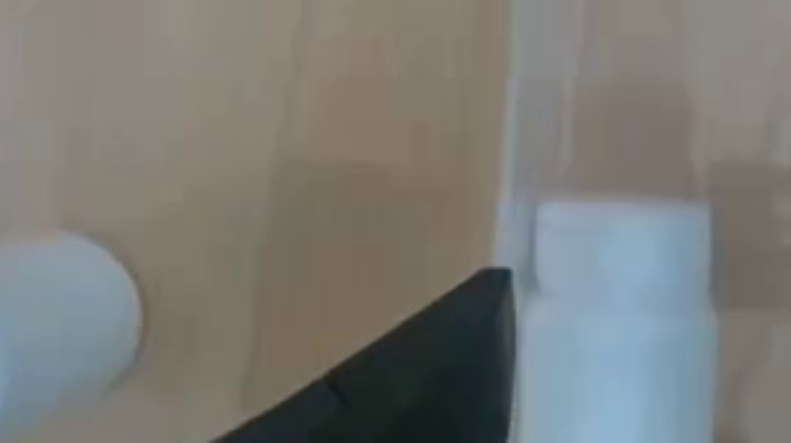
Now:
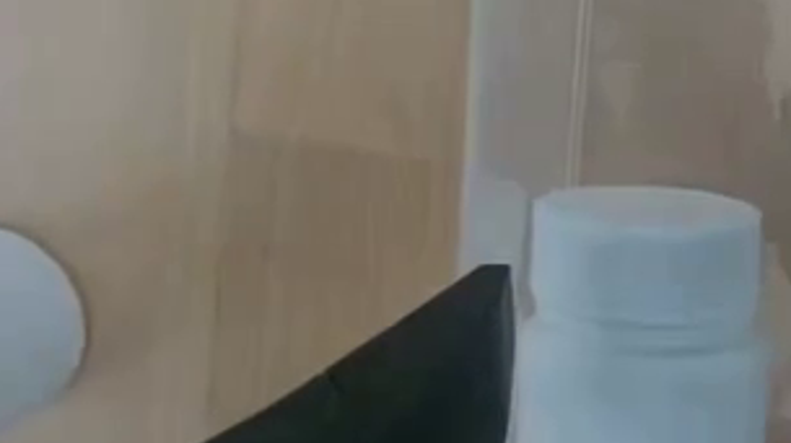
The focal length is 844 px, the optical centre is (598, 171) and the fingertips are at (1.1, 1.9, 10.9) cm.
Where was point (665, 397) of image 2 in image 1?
[646, 352]
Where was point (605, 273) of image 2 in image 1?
[598, 251]
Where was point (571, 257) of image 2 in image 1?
[571, 242]
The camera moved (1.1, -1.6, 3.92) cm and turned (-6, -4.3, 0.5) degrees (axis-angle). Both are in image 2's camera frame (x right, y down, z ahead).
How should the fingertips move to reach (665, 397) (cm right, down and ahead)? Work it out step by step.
Same point in image 1: (646, 352)
Lens distortion: small
Corrected for the turn = (646, 352) rotated by (6, 4.3, -0.5) degrees = (710, 261)
Disparity in y = 261 - 397 = -136 px
Pixels from centre = 261 - 171 = 90 px
Depth = (focal length * move down - pixels from centre * move ahead) / disparity = (844 * (-1.6) - 90 * 3.92) / (-136) = (-1350.4 - 352.8) / (-136) = -1703.2 / (-136) = 12.5 cm
Right of the camera = (x - centre x) * depth / focal length = (665 - 598) * 12.5 / 844 = 1.0 cm
Down from the camera = (y - centre y) * depth / focal length = (397 - 171) * 12.5 / 844 = 3.3 cm
Offset = (right, down, depth) - fingertips = (1.0, 3.3, 12.5) - (1.1, 1.9, 10.9) = (-0.1, 1.4, 1.6) cm
Between the fingers? no
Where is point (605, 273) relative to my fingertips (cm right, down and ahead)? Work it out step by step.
Same point in image 1: (598, 251)
Lens distortion: small
Corrected for the turn = (598, 251) rotated by (6, 4.3, -0.5) degrees = (662, 162)
Disparity in y = 162 - 273 = -111 px
Pixels from centre = 162 - 171 = -9 px
Depth = (focal length * move down - pixels from centre * move ahead) / disparity = (844 * (-1.6) - (-9) * 3.92) / (-111) = (-1350.4 - (-35.28)) / (-111) = -1315.12 / (-111) = 11.8 cm
Right of the camera = (x - centre x) * depth / focal length = (605 - 598) * 11.8 / 844 = 0.1 cm
Down from the camera = (y - centre y) * depth / focal length = (273 - 171) * 11.8 / 844 = 1.4 cm
Offset = (right, down, depth) - fingertips = (0.1, 1.4, 11.8) - (1.1, 1.9, 10.9) = (-1.0, -0.5, 0.9) cm
Between the fingers? maybe
